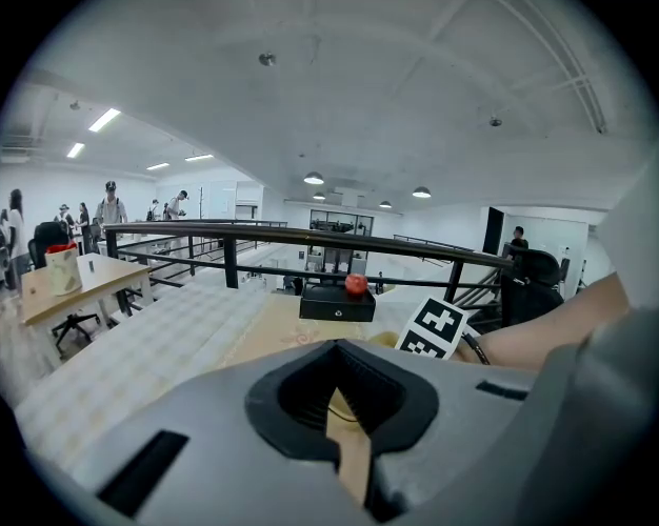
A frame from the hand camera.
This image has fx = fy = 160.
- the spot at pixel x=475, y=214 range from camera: 3.9 m
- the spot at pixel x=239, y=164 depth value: 3.0 m
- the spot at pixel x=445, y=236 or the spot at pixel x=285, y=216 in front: the spot at pixel x=445, y=236
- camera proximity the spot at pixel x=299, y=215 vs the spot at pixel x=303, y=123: the spot at pixel x=303, y=123
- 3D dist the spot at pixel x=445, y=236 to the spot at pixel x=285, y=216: 6.7 m
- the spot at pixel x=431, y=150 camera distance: 3.4 m
